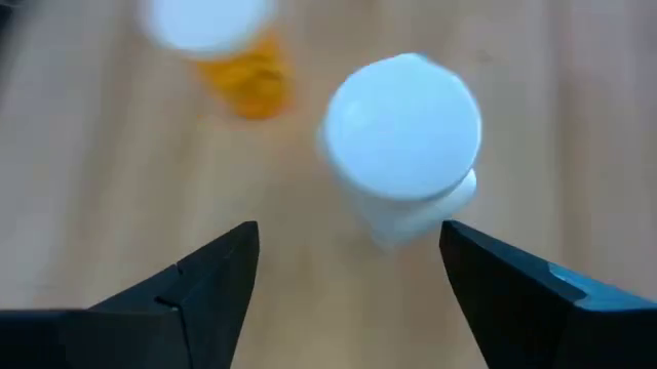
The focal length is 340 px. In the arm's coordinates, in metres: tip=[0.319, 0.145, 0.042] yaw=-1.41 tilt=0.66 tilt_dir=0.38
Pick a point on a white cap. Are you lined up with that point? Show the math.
White cap: pixel (404, 133)
Spot straight below the gripper: (370, 256)
Gap right in the picture ≈ 0.014 m
Gap up in the picture ≈ 0.025 m
Picture right, in the arm's axes = (cos(yaw), sin(yaw)) = (cos(-1.41), sin(-1.41)) = (0.160, -0.987)
Picture up, in the arm's axes = (-sin(yaw), cos(yaw)) = (0.987, 0.160)
Move = gap right * picture right + gap up * picture up = 0.014 * (0.160, -0.987) + 0.025 * (0.987, 0.160) = (0.027, -0.010) m
New position = tip + move = (0.319, 0.145) + (0.027, -0.010) = (0.346, 0.135) m
Distance to move = sqrt(0.027^2 + (-0.010)^2) = 0.029 m
Lined up (within 0.02 m)? 0.029 >= 0.02, so no
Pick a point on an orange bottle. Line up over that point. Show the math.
Orange bottle: pixel (238, 63)
Spot straight below the gripper: (370, 256)
Gap right in the picture ≈ -0.047 m
Gap up in the picture ≈ 0.071 m
Picture right, in the arm's axes = (cos(yaw), sin(yaw)) = (cos(-1.41), sin(-1.41)) = (0.160, -0.987)
Picture up, in the arm's axes = (-sin(yaw), cos(yaw)) = (0.987, 0.160)
Move = gap right * picture right + gap up * picture up = -0.047 * (0.160, -0.987) + 0.071 * (0.987, 0.160) = (0.063, 0.058) m
New position = tip + move = (0.319, 0.145) + (0.063, 0.058) = (0.382, 0.203) m
Distance to move = sqrt(0.063^2 + 0.058^2) = 0.086 m
Lined up before the move (within 0.02 m)? 0.086 >= 0.02, so no
